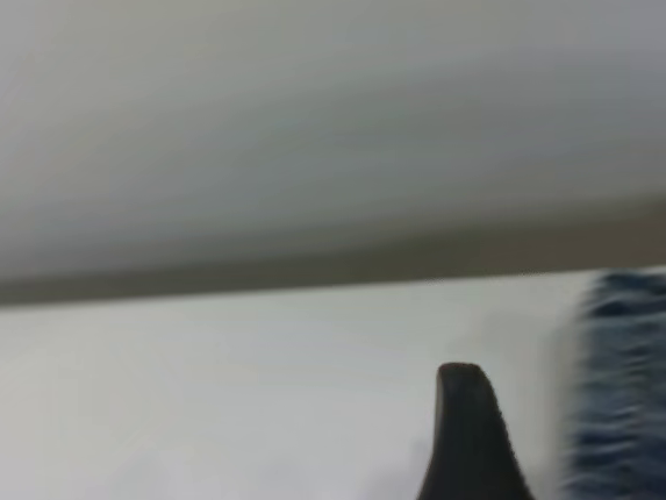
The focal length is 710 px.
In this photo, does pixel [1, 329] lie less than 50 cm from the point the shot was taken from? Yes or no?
Yes.

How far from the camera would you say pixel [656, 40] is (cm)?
That's 26.9 cm.

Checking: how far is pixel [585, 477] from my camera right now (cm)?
About 24.5 cm.

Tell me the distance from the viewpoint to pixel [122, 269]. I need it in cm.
34.4 cm or so.

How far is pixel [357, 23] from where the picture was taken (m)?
0.261 m or so.

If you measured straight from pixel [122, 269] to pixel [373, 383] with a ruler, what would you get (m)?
Looks like 0.143 m.

